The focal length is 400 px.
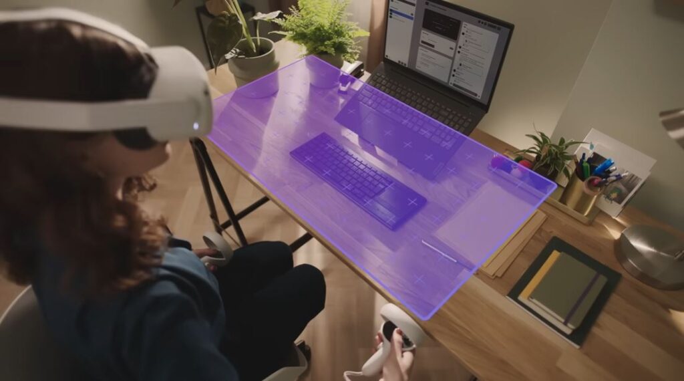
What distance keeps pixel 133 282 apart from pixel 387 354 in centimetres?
78

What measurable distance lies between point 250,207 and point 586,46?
4.55ft

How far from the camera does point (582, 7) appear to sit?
107 cm

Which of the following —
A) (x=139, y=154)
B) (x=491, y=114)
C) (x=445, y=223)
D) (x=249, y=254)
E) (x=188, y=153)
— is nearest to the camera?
(x=139, y=154)

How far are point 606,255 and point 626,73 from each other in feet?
1.40

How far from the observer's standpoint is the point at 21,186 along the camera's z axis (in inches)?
20.1

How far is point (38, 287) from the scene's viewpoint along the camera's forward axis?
2.12 ft

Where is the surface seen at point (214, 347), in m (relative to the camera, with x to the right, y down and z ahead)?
(-0.22, 0.27, 0.68)

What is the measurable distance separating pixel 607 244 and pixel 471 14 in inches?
25.9

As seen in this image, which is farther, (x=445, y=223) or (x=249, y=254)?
(x=249, y=254)

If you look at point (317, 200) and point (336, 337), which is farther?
point (336, 337)

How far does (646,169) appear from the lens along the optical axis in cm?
94

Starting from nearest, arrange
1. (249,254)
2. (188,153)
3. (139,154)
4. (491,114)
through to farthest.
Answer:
1. (139,154)
2. (249,254)
3. (491,114)
4. (188,153)

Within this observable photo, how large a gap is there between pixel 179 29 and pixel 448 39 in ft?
6.34

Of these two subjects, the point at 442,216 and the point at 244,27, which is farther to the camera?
the point at 244,27

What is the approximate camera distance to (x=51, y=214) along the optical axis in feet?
1.78

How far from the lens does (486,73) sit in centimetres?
108

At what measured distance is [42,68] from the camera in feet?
1.51

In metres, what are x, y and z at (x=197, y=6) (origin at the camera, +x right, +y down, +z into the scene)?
(-0.87, -1.10, 2.38)

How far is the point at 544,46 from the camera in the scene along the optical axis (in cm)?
119

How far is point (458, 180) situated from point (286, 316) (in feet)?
1.86

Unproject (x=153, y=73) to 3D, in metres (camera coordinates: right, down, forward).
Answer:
(-0.26, -0.16, 0.54)

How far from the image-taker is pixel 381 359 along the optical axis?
117cm
